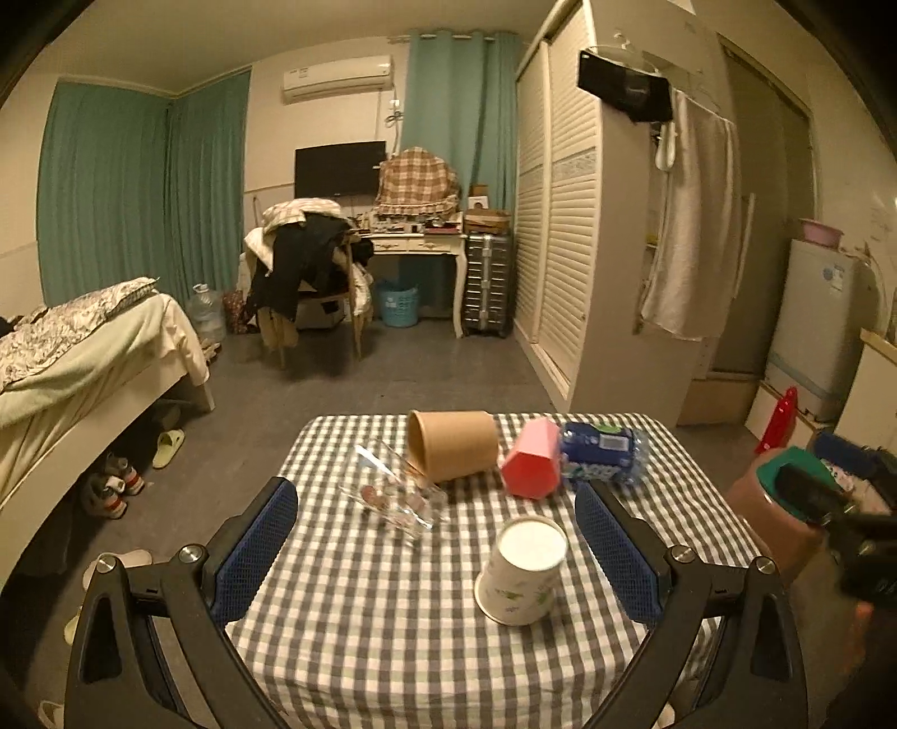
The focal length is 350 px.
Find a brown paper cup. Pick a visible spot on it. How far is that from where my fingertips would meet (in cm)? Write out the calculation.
Where the fingertips would meet: at (435, 473), depth ~ 13.1 cm
Brown paper cup: at (454, 451), depth ~ 35.6 cm
Forward = object depth - fingertip depth = 35.6 - 13.1 = 22.5 cm
Right of the fingertips ~ 2.0 cm
Down from the fingertips ~ 3.6 cm
Straight-line distance = sqrt(forward**2 + right**2 + down**2) = sqrt(22.5**2 + 2.0**2 + 3.6**2) = 22.9 cm
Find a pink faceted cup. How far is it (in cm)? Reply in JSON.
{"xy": [531, 466], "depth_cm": 35.1}
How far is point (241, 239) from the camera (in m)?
2.52
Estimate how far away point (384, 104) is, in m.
1.98
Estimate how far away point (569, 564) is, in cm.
28.1
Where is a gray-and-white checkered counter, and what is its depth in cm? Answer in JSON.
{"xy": [392, 644], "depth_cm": 21.4}
